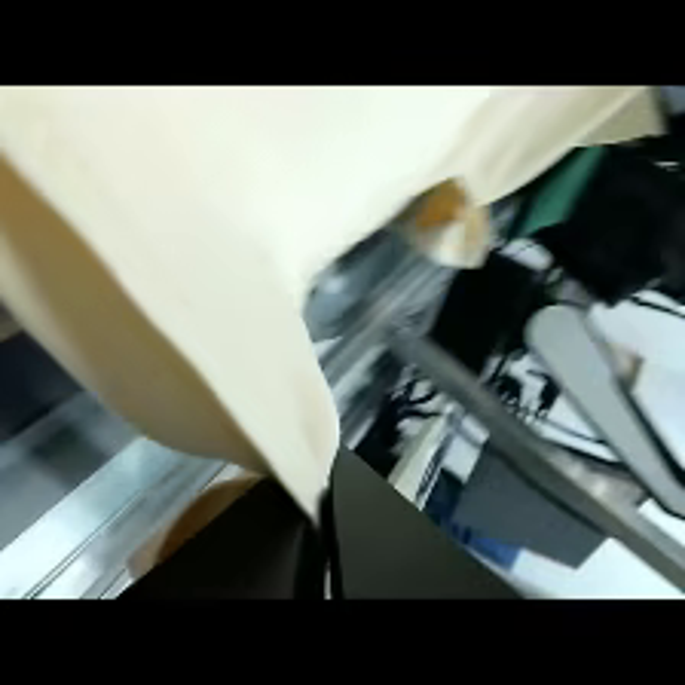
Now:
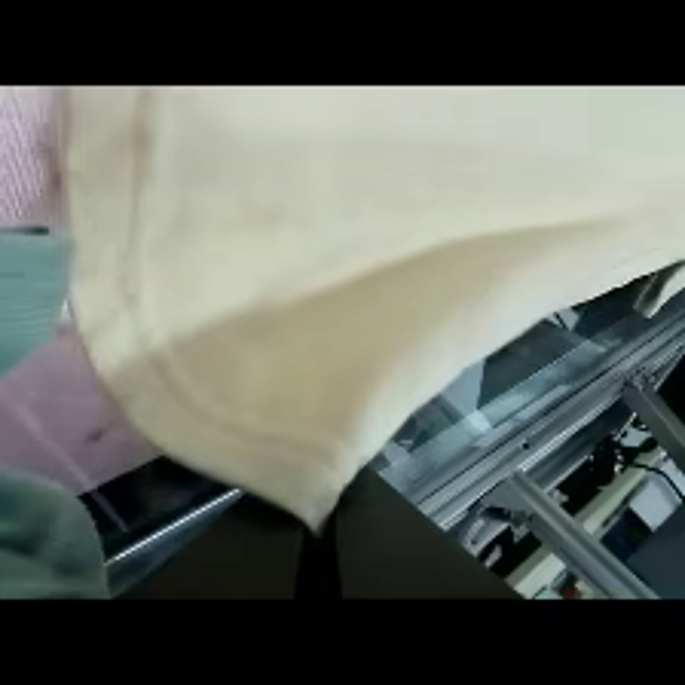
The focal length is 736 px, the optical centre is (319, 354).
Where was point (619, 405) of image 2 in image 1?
[388, 356]
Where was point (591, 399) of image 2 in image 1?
[360, 351]
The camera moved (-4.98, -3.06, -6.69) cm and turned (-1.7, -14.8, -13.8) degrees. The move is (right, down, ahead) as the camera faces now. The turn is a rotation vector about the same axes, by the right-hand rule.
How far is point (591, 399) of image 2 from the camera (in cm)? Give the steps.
Match in image 1: (360, 351)
Lens distortion: small
Corrected for the turn = (360, 351) rotated by (1.7, 14.8, 13.8) degrees = (558, 363)
Shift in y = 363 - 399 = -36 px
Pixels from centre = 363 - 354 = 9 px
Depth = (focal length * move down - pixels from centre * move ahead) / shift = (736 * (-3.06) - 9 * (-6.69)) / (-36) = (-2252.16 - (-60.21)) / (-36) = -2191.95 / (-36) = 60.9 cm
